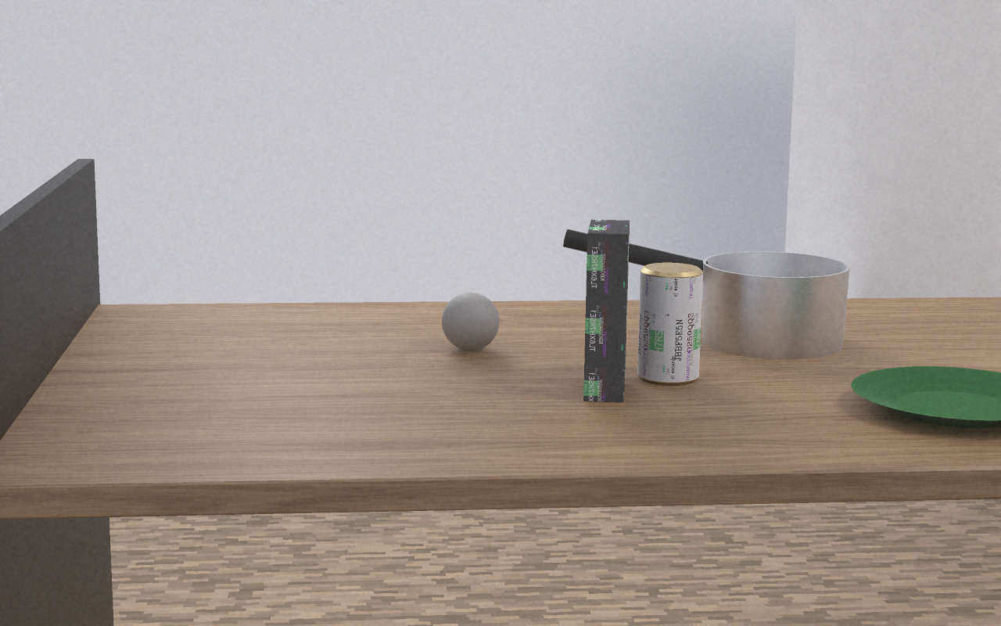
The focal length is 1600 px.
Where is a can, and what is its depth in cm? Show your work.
Pixel: (669, 323)
Endpoints: (668, 385), (671, 263)
Apparent size = √((671 - 668)² + (385 - 263)²) = 122 px
True size ≈ 12.9 cm
Depth = focal length × true size / apparent size = 1600 × 12.9 / 122 = 169.2 cm
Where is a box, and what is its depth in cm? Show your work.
Pixel: (606, 311)
Endpoints: (603, 402), (608, 220)
Apparent size = √((608 - 603)² + (402 - 220)²) = 182 px
True size ≈ 18.5 cm
Depth = focal length × true size / apparent size = 1600 × 18.5 / 182 = 162.6 cm
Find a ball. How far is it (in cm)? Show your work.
Pixel: (470, 321)
Endpoints: (442, 321), (499, 321)
Apparent size = 499 - 442 = 57 px
True size ≈ 6.5 cm
Depth = focal length × true size / apparent size = 1600 × 6.5 / 57 = 182.5 cm
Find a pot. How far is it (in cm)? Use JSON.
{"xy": [762, 301], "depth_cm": 180.6}
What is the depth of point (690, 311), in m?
1.680
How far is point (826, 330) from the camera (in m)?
1.826
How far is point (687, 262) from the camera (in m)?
1.888
